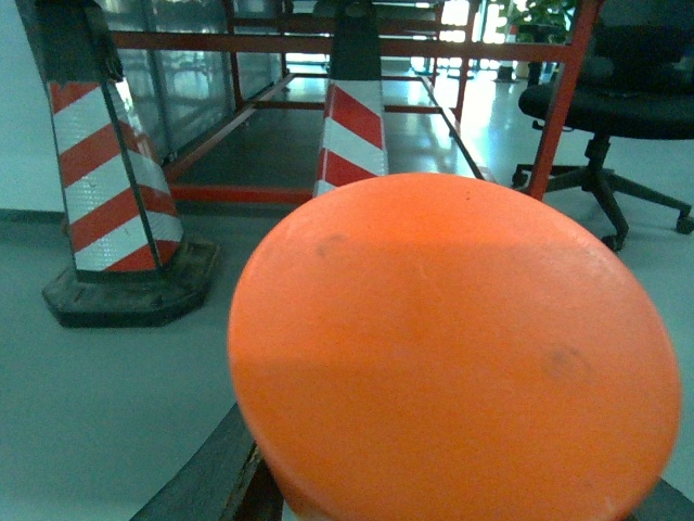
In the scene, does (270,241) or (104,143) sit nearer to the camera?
(270,241)

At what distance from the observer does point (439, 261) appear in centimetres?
7.6

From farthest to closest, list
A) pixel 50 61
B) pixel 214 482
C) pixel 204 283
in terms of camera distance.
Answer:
pixel 204 283, pixel 50 61, pixel 214 482

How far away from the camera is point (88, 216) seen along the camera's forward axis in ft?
3.098

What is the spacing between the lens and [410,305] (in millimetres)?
73

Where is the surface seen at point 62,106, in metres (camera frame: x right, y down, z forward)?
(-0.571, -0.319, 0.851)

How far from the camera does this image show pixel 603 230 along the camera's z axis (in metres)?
1.504

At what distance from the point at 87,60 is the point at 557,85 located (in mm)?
1096

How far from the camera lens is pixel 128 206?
3.101ft

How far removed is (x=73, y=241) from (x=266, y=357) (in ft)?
3.584

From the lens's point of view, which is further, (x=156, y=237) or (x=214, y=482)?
(x=156, y=237)

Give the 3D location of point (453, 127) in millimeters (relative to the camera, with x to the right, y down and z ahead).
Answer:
(482, -699, 2140)

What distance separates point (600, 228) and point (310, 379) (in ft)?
5.541

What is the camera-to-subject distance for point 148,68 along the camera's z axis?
1.595 m

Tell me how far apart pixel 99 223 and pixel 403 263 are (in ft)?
3.444

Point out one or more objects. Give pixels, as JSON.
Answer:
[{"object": "round orange disc", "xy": [450, 347]}]

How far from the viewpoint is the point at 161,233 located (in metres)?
1.030

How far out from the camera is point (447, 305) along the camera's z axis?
0.239 feet
